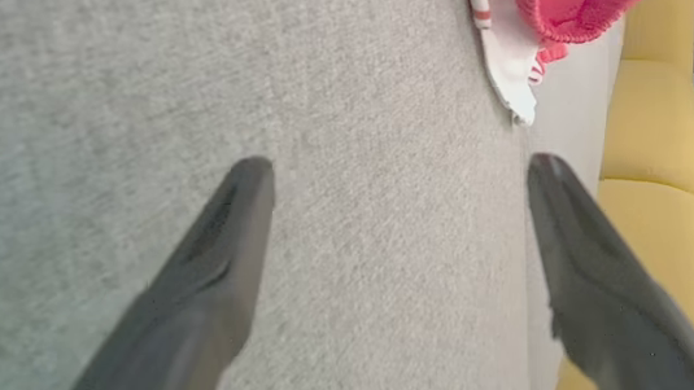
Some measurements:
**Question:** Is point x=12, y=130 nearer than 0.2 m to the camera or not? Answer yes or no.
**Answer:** Yes

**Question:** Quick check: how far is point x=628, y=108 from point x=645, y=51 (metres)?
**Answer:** 0.68 m

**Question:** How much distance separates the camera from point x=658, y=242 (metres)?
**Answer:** 1.41 m

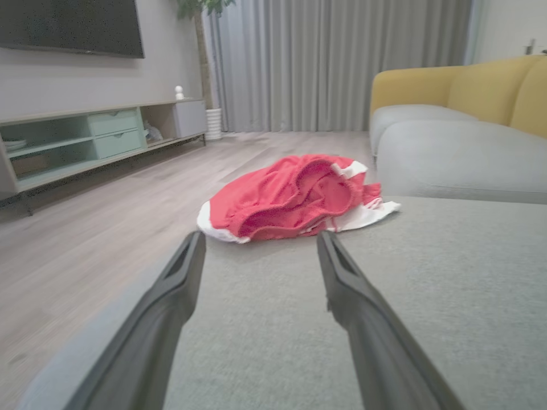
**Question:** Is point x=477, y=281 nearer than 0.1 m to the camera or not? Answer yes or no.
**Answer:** No

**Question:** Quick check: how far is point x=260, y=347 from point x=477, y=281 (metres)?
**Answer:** 0.21 m

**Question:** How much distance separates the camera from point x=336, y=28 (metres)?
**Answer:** 3.27 m

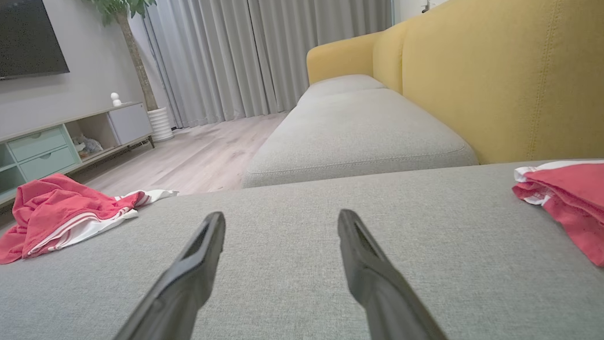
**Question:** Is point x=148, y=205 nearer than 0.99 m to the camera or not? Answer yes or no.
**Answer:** Yes

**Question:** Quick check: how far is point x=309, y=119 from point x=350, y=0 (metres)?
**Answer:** 2.88 m

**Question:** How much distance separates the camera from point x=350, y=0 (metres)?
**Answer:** 3.34 m

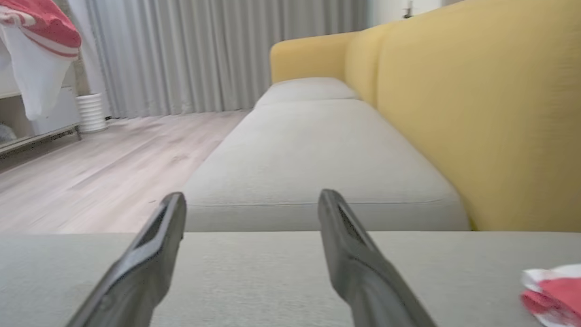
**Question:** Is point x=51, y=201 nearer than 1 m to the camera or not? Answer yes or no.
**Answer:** No

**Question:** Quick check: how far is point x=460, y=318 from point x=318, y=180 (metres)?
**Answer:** 0.39 m

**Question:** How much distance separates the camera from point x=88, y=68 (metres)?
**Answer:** 3.25 m

